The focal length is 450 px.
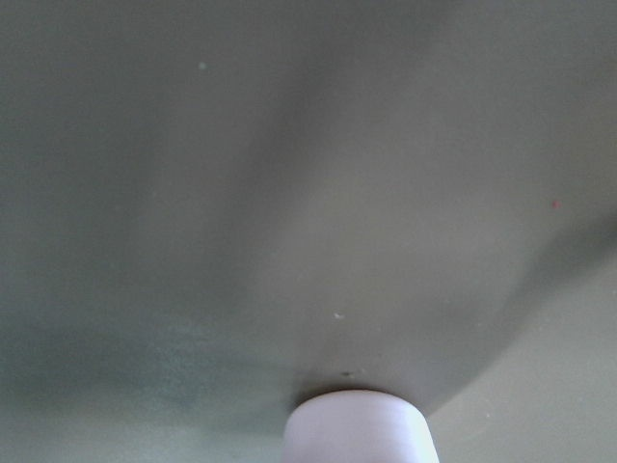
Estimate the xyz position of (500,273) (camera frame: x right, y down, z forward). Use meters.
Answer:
(0.055, 0.012, 0.127)

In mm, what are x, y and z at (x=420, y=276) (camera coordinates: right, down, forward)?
(32, 13, 129)

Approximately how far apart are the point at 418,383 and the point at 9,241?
0.145 m

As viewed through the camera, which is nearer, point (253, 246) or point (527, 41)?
point (527, 41)

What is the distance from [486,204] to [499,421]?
0.123 m

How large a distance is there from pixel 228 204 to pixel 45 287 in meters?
0.069

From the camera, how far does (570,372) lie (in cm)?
16.3

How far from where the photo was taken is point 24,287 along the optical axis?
0.136 m

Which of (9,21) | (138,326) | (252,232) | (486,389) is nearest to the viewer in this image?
(9,21)

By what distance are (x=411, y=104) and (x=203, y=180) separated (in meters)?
0.051

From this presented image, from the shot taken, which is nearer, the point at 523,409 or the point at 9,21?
the point at 9,21

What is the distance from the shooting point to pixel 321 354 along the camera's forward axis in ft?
0.519

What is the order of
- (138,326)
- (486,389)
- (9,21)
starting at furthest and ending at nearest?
(486,389), (138,326), (9,21)

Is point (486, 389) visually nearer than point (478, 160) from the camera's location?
No

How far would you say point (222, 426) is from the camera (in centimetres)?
19.8

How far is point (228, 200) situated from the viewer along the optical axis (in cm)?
11.1

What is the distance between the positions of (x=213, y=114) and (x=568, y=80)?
0.239 feet

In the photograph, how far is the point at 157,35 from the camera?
0.085m

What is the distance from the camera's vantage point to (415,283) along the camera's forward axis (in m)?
0.131

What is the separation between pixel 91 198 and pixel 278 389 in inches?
4.08

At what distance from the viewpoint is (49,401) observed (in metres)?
0.186

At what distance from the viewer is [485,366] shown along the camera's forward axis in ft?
0.526

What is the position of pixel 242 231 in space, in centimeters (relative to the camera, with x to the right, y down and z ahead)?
(-1.8, 0.0, 11.8)
